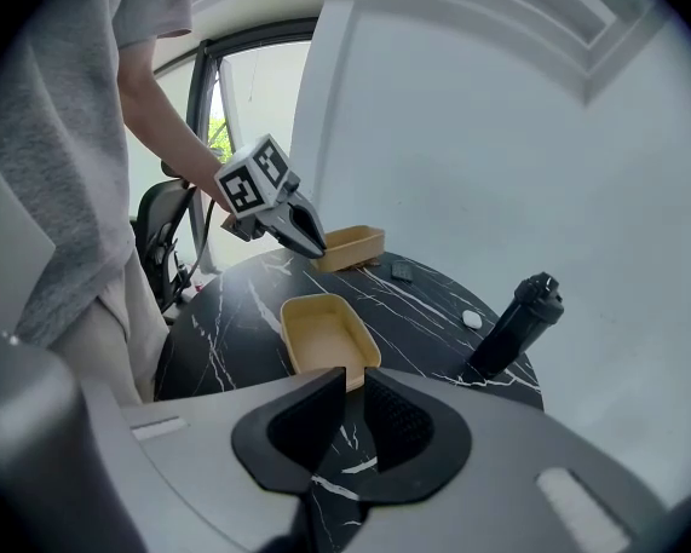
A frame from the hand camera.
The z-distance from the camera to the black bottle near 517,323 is 22.3 centimetres.
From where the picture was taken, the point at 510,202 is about 48.4 centimetres away.
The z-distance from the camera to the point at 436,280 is 57.1 centimetres.
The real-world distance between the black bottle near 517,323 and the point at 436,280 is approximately 35.5 centimetres.
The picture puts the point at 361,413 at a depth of 21.2 centimetres.
